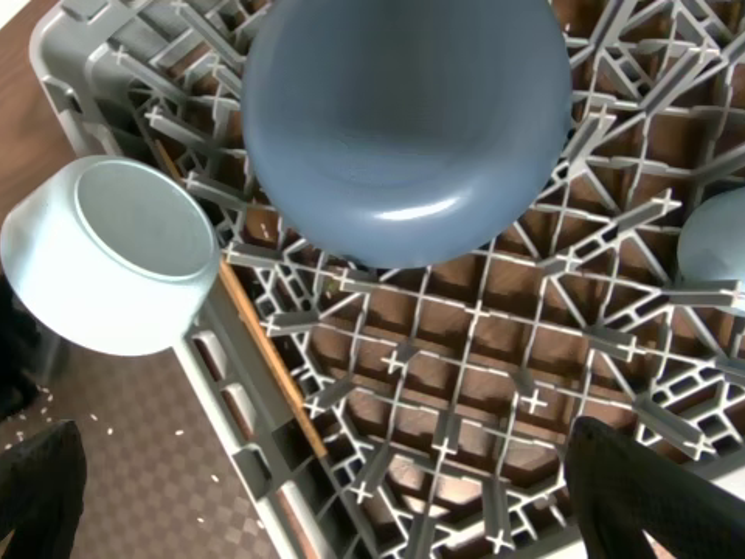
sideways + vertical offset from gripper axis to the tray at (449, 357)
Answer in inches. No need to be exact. Shift 3 inches right and 5 inches down.
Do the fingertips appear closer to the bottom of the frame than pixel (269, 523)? No.
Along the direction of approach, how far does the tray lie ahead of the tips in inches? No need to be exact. Close to 8 inches.
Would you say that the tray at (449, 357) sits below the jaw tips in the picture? No.
